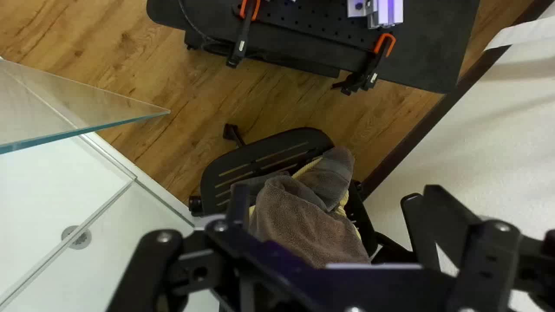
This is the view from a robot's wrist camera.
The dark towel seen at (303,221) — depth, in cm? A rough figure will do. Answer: about 76 centimetres
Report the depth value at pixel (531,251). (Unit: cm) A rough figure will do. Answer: about 11 centimetres
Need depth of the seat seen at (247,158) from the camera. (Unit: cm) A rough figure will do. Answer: about 88 centimetres
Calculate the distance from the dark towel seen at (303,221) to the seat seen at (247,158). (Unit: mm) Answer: about 239 millimetres
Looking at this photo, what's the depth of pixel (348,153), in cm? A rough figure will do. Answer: about 88 centimetres
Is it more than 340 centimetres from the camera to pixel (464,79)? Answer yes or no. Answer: no
